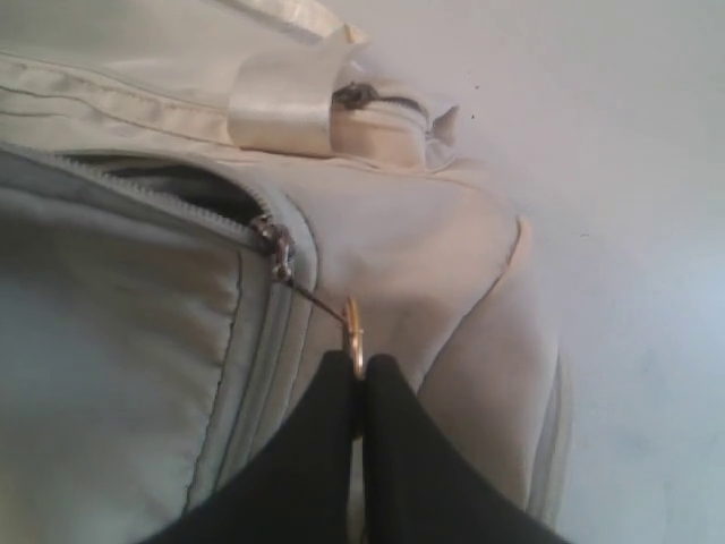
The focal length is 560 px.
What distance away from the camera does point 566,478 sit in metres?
0.336

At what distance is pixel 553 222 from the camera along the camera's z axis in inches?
14.57

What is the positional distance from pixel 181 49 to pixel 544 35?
0.248 metres

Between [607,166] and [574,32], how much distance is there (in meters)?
0.102

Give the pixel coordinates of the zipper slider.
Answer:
(274, 243)

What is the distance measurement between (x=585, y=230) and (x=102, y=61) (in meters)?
0.320

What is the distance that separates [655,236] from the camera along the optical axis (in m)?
0.380

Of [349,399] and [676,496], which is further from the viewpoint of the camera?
[676,496]

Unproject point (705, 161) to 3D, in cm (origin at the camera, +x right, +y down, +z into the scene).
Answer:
(24.4, -6.1, 40.0)

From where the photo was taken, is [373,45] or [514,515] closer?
[514,515]

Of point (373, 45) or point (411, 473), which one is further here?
point (373, 45)

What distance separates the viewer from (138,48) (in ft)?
1.120

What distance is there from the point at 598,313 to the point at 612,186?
8.9 cm

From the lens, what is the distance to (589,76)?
39.9cm

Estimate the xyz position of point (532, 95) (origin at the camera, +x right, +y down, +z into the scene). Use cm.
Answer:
(11.9, -10.5, 38.8)

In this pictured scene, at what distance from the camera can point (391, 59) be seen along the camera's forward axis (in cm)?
37.6

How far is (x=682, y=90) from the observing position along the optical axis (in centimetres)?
41.0

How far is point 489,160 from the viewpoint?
37.2 cm
